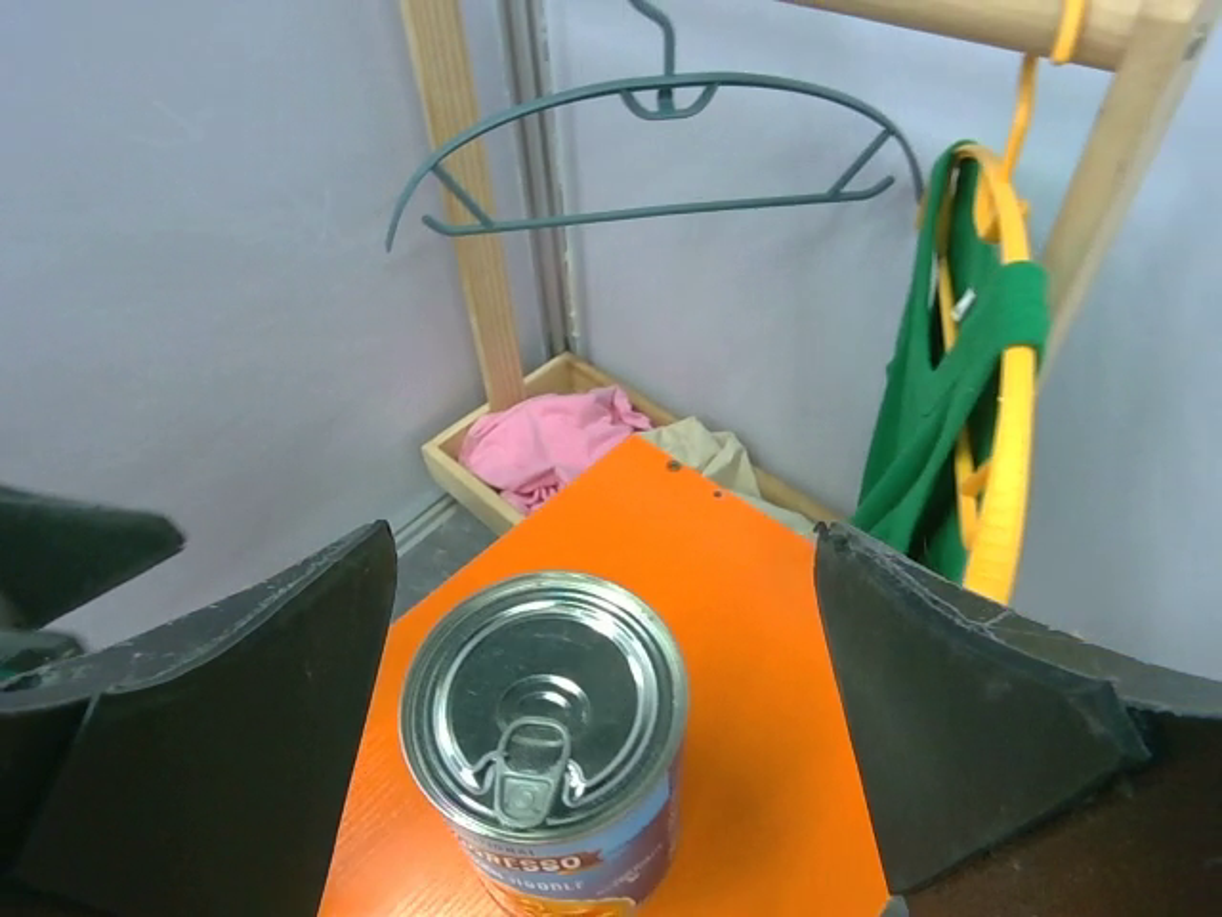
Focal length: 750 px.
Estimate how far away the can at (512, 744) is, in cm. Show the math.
Physical size: about 7.9 cm
Opposite edges: (403, 744), (680, 744)
Size in the image = 680 - 403 = 277 px
Distance from the camera = focal length * physical size / size in the image = 750 * 7.9 / 277 = 21.4 cm
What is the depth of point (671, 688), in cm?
21.9
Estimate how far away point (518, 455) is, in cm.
84.4
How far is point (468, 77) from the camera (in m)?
0.642
